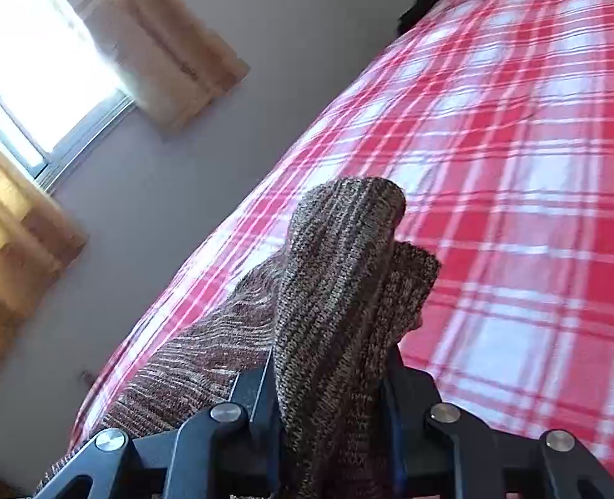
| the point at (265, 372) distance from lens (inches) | 3.7 |
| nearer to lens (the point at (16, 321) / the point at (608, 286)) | point at (608, 286) |
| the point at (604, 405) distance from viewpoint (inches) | 5.9 |
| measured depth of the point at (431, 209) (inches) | 14.1 |
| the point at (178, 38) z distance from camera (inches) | 45.7 |
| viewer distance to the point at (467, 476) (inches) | 2.2 |
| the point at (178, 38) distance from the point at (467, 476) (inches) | 56.7 |
